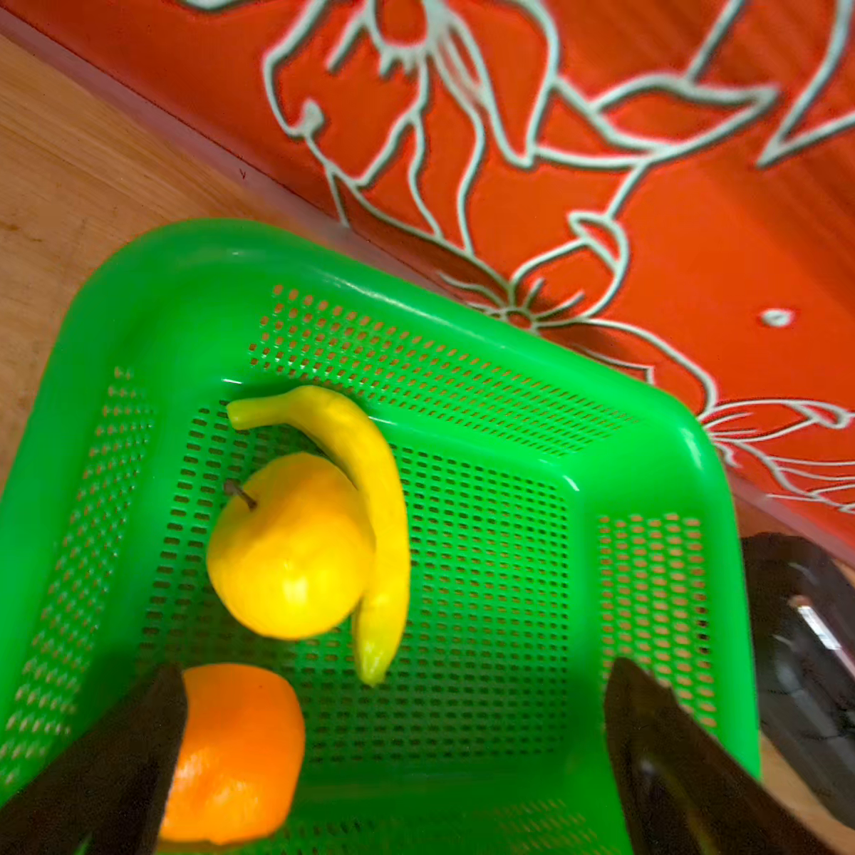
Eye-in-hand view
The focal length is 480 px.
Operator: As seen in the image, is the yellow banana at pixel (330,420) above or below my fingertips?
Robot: The yellow banana at pixel (330,420) appears above the fingertips in the image.
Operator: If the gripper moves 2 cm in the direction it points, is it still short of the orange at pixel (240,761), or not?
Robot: Yes
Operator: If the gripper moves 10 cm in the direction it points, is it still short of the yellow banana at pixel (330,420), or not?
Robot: Yes
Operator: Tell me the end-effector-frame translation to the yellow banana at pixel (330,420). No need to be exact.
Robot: It's 3 cm left, 4 cm down and 18 cm forward.
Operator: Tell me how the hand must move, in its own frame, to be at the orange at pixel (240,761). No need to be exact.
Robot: Using the gripper's own axes, the move from the fingertips to the orange at pixel (240,761) is 5 cm left, 10 cm down and 4 cm forward.
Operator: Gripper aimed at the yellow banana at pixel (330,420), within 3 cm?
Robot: No
